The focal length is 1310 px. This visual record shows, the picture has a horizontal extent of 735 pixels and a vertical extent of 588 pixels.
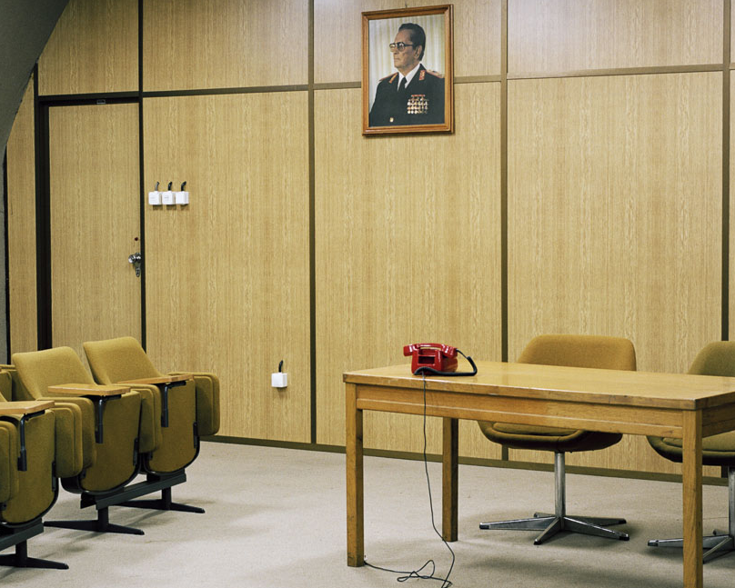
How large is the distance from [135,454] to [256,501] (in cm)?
93

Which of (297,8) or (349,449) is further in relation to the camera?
(297,8)

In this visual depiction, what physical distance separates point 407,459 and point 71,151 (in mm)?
3503

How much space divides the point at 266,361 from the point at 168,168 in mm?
1587

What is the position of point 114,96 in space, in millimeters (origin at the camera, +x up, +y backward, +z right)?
(1451, -9531, -1863)

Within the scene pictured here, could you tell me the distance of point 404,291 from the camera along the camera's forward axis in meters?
8.62

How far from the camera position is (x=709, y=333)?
777cm

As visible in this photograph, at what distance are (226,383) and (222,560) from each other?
336 cm

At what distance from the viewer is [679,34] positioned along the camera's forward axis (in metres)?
7.81

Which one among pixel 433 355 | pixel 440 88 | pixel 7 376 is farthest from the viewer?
pixel 440 88

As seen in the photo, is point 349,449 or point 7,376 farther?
point 7,376

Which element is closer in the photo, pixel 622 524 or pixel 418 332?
pixel 622 524

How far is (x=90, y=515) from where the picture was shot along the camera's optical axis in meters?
6.88

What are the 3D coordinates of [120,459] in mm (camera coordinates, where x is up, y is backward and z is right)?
(-813, -6383, -1213)

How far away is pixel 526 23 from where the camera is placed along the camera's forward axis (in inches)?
324

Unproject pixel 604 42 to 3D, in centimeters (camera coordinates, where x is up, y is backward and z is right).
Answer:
(153, -800, 144)

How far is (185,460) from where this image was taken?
6.98m

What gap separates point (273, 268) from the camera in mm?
9033

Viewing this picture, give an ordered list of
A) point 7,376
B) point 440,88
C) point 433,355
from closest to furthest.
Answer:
point 433,355
point 7,376
point 440,88

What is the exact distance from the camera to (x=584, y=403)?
520 centimetres

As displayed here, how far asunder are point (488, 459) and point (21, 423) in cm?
374

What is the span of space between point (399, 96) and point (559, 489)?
319 centimetres

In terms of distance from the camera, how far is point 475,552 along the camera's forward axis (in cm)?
611
